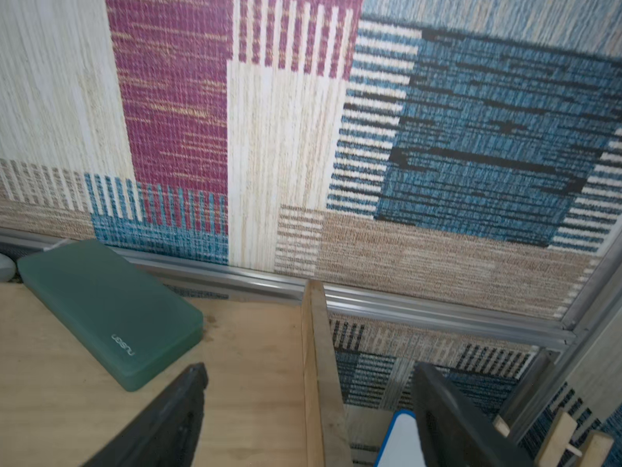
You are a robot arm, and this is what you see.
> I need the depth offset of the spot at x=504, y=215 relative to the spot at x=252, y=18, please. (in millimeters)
83
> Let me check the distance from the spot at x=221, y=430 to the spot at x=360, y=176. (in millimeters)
294
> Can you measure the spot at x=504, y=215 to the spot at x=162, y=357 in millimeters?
436
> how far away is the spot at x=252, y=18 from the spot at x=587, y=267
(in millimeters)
561
